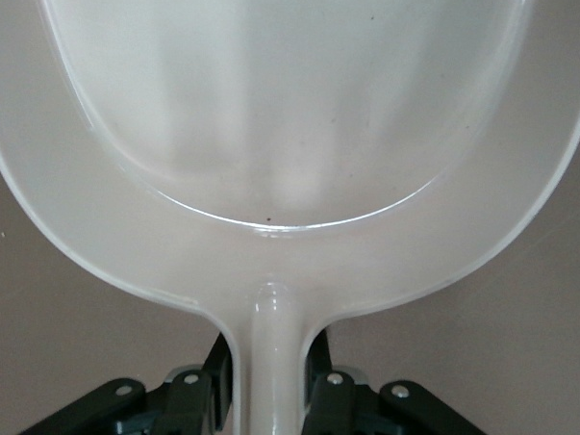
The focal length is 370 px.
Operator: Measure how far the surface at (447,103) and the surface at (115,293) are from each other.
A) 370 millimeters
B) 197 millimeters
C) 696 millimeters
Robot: B
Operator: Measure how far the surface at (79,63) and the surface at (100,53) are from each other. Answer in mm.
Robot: 11 millimeters
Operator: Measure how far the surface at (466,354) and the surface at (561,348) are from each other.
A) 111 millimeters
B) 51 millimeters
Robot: B
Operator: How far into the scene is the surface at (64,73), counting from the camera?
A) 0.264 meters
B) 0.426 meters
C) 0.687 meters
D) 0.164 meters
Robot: D
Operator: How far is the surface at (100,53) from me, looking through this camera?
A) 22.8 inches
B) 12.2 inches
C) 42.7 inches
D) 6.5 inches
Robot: D
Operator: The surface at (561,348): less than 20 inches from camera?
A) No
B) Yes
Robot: B
